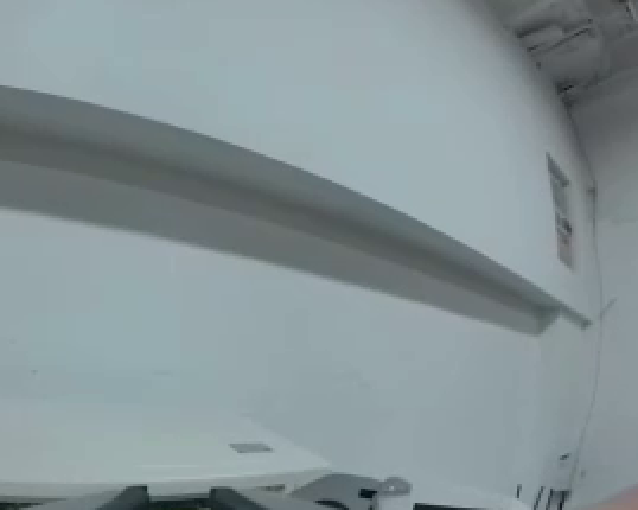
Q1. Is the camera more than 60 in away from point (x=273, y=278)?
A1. nope

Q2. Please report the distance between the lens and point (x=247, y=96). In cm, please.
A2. 72.1 cm

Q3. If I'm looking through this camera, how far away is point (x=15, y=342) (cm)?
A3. 47.1 cm

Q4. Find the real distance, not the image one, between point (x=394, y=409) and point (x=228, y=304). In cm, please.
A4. 66.5 cm

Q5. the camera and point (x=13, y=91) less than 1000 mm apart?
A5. yep

